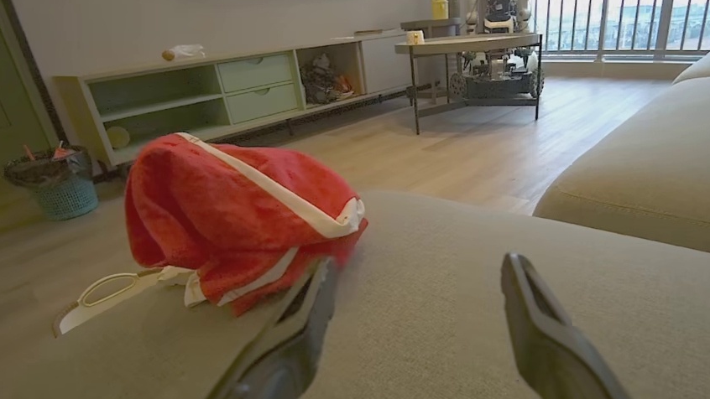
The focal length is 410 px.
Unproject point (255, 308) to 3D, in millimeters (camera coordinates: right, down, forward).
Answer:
(-87, 97, 373)

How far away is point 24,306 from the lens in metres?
1.22

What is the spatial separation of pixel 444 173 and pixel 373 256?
4.574 ft

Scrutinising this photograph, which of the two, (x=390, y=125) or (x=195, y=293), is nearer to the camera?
(x=195, y=293)

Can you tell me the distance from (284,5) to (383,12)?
87.2 centimetres

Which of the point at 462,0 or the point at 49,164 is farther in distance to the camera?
the point at 462,0

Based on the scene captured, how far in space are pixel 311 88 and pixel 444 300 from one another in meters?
2.56

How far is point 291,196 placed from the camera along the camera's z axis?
1.211 ft

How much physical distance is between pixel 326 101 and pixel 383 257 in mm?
2405

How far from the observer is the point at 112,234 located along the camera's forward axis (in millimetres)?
1602

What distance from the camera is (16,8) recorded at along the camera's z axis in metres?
1.98

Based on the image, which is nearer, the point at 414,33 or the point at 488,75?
the point at 414,33

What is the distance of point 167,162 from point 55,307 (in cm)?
113.1

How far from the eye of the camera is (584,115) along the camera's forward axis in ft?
7.69

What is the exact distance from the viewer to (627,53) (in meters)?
3.41

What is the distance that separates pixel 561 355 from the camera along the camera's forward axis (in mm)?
69

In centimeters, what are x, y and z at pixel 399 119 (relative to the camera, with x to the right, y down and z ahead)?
(29.4, -52.6, 275.9)

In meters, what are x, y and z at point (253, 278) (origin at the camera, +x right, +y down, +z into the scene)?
(-0.084, 0.067, 0.359)

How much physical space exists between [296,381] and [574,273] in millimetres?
327

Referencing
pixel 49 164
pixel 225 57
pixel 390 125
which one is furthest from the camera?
pixel 390 125

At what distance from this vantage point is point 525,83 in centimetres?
289.9

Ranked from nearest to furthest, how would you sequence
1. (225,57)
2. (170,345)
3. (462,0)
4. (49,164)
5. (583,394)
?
(583,394)
(170,345)
(49,164)
(225,57)
(462,0)

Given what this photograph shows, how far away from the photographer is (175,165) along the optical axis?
0.34m
